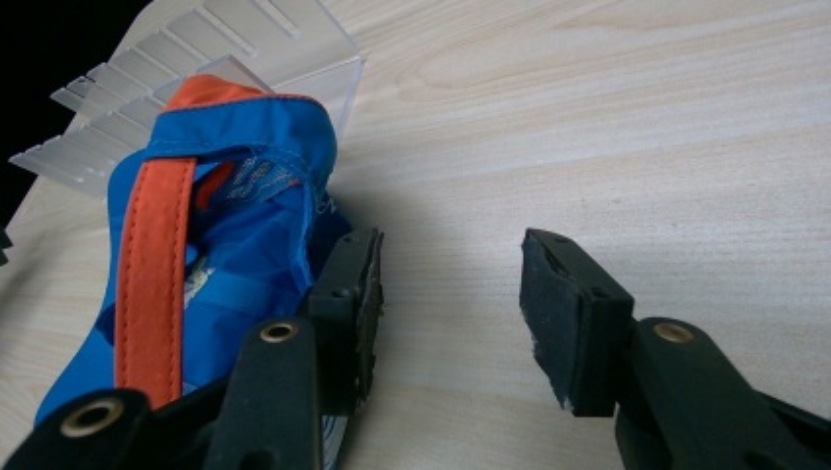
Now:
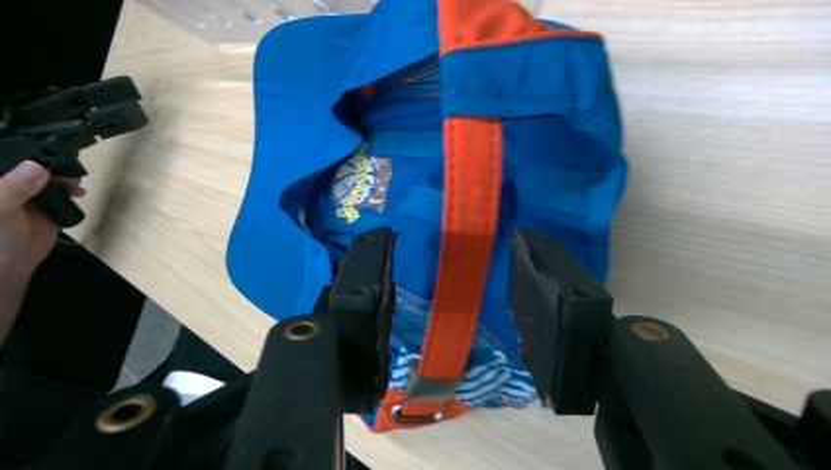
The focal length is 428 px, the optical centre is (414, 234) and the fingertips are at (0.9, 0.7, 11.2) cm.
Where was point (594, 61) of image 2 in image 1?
[293, 113]
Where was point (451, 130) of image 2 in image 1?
[144, 170]
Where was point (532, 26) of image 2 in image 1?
[245, 93]
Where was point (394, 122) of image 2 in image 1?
[231, 233]
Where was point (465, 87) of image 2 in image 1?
[168, 138]
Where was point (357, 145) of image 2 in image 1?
[194, 259]
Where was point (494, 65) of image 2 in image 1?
[200, 120]
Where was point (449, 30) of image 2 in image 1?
[169, 101]
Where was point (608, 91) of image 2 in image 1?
[305, 133]
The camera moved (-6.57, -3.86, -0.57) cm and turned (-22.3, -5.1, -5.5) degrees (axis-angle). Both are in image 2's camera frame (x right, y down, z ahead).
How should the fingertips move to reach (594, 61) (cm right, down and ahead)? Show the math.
Same point in image 1: (293, 113)
Lens distortion: small
Corrected for the turn = (293, 113) rotated by (22.3, 5.1, 5.5) degrees = (335, -108)
Disparity in x = 335 - 594 = -259 px
Pixels from centre = 335 - 414 = -79 px
Depth = (focal length * move right - pixels from centre * move ahead) / disparity = (428 * (-6.57) - (-79) * (-0.57)) / (-259) = (-2811.96 - 45.03) / (-259) = -2856.99 / (-259) = 11.0 cm
Right of the camera = (x - centre x) * depth / focal length = (594 - 414) * 11.0 / 428 = 4.6 cm
Down from the camera = (y - centre y) * depth / focal length = (61 - 234) * 11.0 / 428 = -4.4 cm
Offset = (right, down, depth) - fingertips = (4.6, -4.4, 11.0) - (0.9, 0.7, 11.2) = (3.7, -5.1, -0.2) cm
Would closing now pinch that exact spot? no
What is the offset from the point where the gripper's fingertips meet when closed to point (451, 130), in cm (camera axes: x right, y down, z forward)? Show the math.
Same point in image 1: (144, 170)
Lens distortion: small
Corrected for the turn = (144, 170) rotated by (22.3, 5.1, 5.5) degrees = (174, -40)
Disparity in x = 174 - 451 = -277 px
Pixels from centre = 174 - 414 = -240 px
Depth = (focal length * move right - pixels from centre * move ahead) / disparity = (428 * (-6.57) - (-240) * (-0.57)) / (-277) = (-2811.96 - 136.8) / (-277) = -2948.76 / (-277) = 10.6 cm
Right of the camera = (x - centre x) * depth / focal length = (451 - 414) * 10.6 / 428 = 0.9 cm
Down from the camera = (y - centre y) * depth / focal length = (130 - 234) * 10.6 / 428 = -2.6 cm
Offset = (right, down, depth) - fingertips = (0.9, -2.6, 10.6) - (0.9, 0.7, 11.2) = (0.0, -3.3, -0.6) cm
Would closing now pinch that exact spot? no
